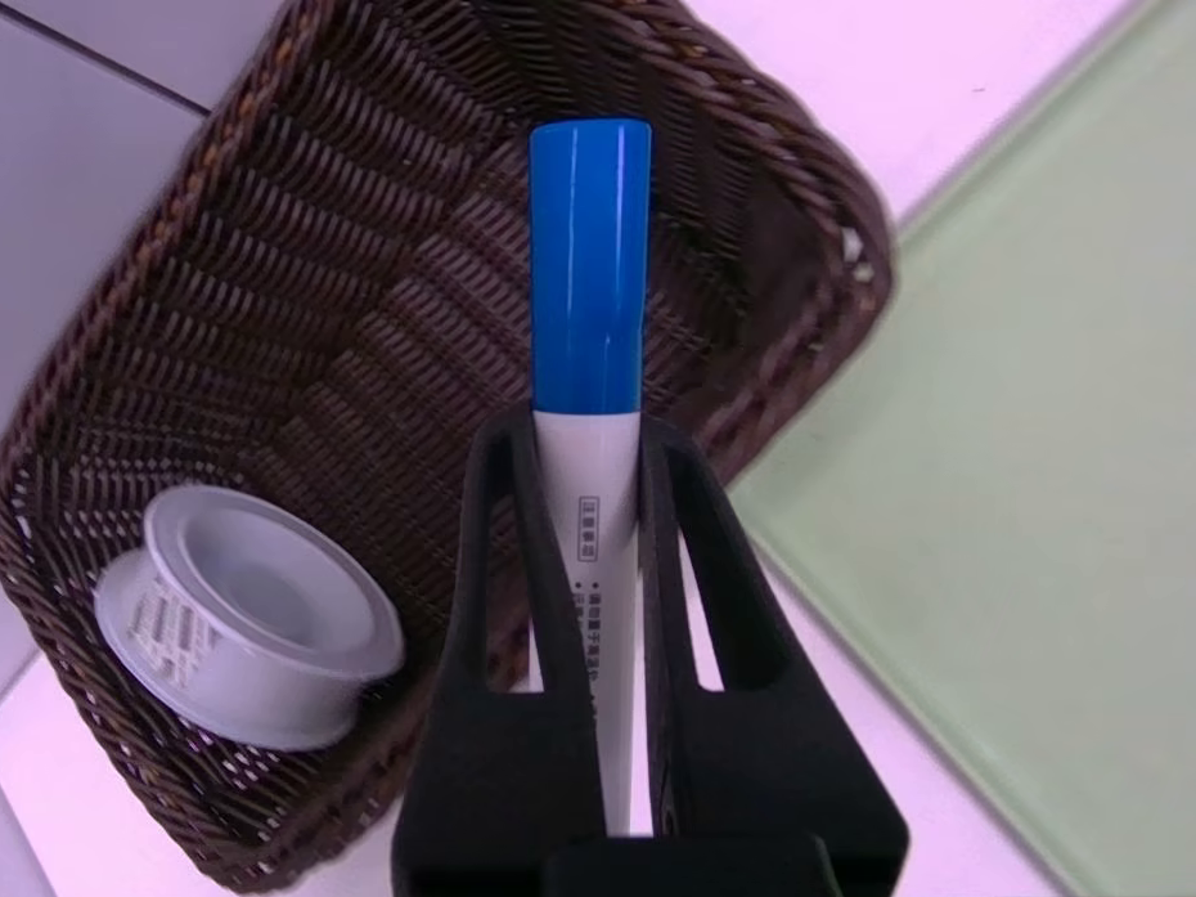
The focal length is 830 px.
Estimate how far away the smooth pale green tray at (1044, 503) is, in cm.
26.5
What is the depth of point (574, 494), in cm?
12.2
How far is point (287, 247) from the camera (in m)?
0.32
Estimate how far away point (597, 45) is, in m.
0.24
